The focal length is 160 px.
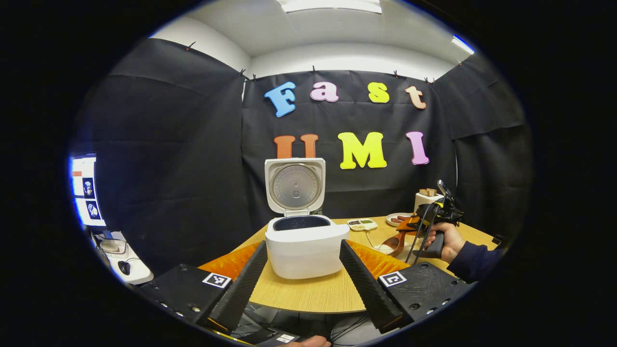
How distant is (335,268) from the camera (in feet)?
1.117

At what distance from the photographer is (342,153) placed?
3.316ft

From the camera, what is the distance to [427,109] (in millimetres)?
867

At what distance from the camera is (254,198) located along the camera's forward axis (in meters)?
1.039

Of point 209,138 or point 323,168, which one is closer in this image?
point 323,168

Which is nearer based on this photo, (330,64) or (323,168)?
(323,168)

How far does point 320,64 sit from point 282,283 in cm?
175.4

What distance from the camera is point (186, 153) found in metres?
0.631

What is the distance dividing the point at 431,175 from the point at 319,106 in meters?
1.018

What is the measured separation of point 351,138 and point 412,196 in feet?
2.151

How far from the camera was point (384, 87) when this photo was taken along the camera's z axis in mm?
967

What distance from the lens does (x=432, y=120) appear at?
33.65 inches

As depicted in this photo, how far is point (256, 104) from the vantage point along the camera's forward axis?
106.6cm

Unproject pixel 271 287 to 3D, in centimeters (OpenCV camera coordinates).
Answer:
(-9.6, 33.6, 29.2)

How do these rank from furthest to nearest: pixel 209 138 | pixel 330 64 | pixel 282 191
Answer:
1. pixel 330 64
2. pixel 209 138
3. pixel 282 191

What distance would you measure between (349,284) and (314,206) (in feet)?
1.241

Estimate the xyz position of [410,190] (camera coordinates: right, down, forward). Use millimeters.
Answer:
(735, 124, 917)
